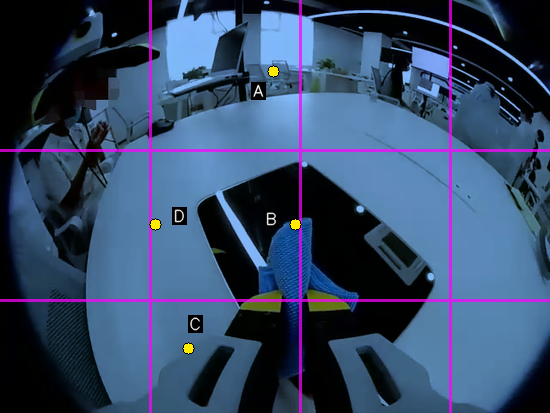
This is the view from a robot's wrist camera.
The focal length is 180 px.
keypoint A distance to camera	308.2 centimetres
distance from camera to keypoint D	18.0 centimetres
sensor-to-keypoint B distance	12.5 centimetres
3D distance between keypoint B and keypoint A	423.1 centimetres
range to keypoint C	9.4 centimetres
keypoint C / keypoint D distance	15.1 centimetres
